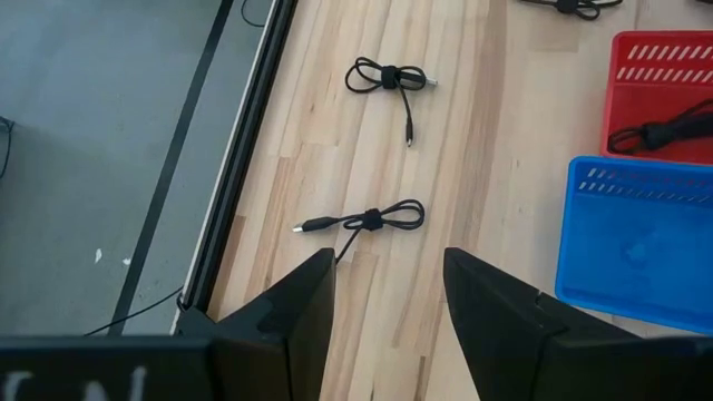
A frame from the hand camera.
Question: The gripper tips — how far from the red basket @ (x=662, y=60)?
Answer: Straight-line range from the fingertips to the red basket @ (x=662, y=60): 13.4 inches.

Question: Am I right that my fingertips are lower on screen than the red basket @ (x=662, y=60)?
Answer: Yes.

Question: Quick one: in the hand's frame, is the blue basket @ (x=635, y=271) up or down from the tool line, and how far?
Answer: Measured in the wrist cam image, the blue basket @ (x=635, y=271)'s vertical distance from the end effector's aim line is 3.9 inches down.

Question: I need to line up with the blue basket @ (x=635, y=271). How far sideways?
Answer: To be in line with the blue basket @ (x=635, y=271), the fingertips should slide 8.6 inches to the right.

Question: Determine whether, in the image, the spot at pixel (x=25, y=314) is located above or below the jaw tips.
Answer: The spot at pixel (x=25, y=314) appears below the jaw tips in the image.

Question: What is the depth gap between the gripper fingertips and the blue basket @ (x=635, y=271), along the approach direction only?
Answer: For the fingertips to be even with the blue basket @ (x=635, y=271), the arm must advance 6.5 inches.

